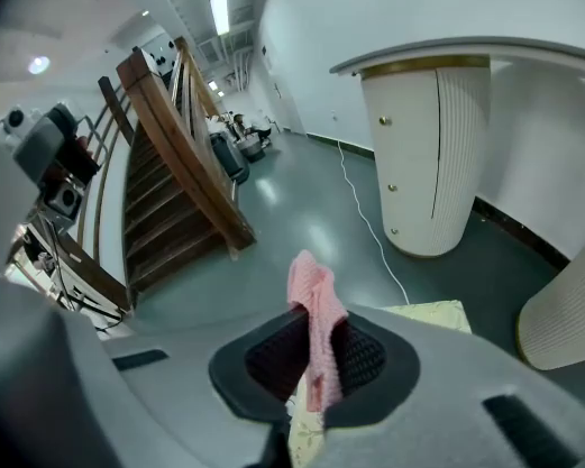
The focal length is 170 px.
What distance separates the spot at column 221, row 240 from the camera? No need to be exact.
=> 132 cm
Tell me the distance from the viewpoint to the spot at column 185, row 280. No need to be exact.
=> 123 cm
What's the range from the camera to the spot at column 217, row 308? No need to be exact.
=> 93 cm
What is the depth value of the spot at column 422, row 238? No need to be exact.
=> 54 cm
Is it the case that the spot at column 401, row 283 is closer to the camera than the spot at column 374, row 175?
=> Yes
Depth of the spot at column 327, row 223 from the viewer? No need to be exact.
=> 103 cm
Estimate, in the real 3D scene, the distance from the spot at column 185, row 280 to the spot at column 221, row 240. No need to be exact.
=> 42 cm
